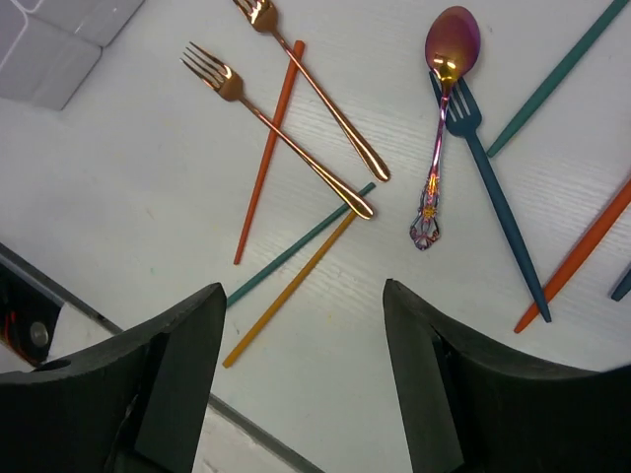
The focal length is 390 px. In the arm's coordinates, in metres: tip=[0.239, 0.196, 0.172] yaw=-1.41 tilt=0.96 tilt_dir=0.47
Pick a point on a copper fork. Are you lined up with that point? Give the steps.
Copper fork: pixel (261, 14)
Where the gripper would land, going straight down: (393, 269)
Offset right in the picture ≈ -0.096 m
Offset up in the picture ≈ 0.203 m
Picture right, in the arm's axes = (cos(yaw), sin(yaw)) = (cos(-1.41), sin(-1.41)) = (0.160, -0.987)
Picture up, in the arm's axes = (-sin(yaw), cos(yaw)) = (0.987, 0.160)
Move = offset right · picture right + offset up · picture up = -0.096 · (0.160, -0.987) + 0.203 · (0.987, 0.160) = (0.185, 0.127) m
Goal = tip + move = (0.239, 0.196) + (0.185, 0.127) = (0.424, 0.323) m
Length of the move = √(0.185² + 0.127²) = 0.224 m
Lined up (within 0.02 m)? 0.224 ≥ 0.02, so no
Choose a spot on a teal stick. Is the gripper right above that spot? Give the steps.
Teal stick: pixel (570, 59)
Where the gripper would land, going straight down: (393, 269)
Offset right in the picture ≈ 0.113 m
Offset up in the picture ≈ 0.129 m
Picture right, in the arm's axes = (cos(yaw), sin(yaw)) = (cos(-1.41), sin(-1.41)) = (0.160, -0.987)
Picture up, in the arm's axes = (-sin(yaw), cos(yaw)) = (0.987, 0.160)
Move = offset right · picture right + offset up · picture up = 0.113 · (0.160, -0.987) + 0.129 · (0.987, 0.160) = (0.145, -0.091) m
Goal = tip + move = (0.239, 0.196) + (0.145, -0.091) = (0.384, 0.105) m
Length of the move = √(0.145² + (-0.091)²) = 0.171 m
Lined up (within 0.02 m)? 0.171 ≥ 0.02, so no
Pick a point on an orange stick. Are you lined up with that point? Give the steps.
Orange stick: pixel (299, 48)
Where the gripper would land, going straight down: (393, 269)
Offset right in the picture ≈ -0.066 m
Offset up in the picture ≈ 0.172 m
Picture right, in the arm's axes = (cos(yaw), sin(yaw)) = (cos(-1.41), sin(-1.41)) = (0.160, -0.987)
Picture up, in the arm's axes = (-sin(yaw), cos(yaw)) = (0.987, 0.160)
Move = offset right · picture right + offset up · picture up = -0.066 · (0.160, -0.987) + 0.172 · (0.987, 0.160) = (0.159, 0.093) m
Goal = tip + move = (0.239, 0.196) + (0.159, 0.093) = (0.398, 0.289) m
Length of the move = √(0.159² + 0.093²) = 0.184 m
Lined up (within 0.02 m)? 0.184 ≥ 0.02, so no
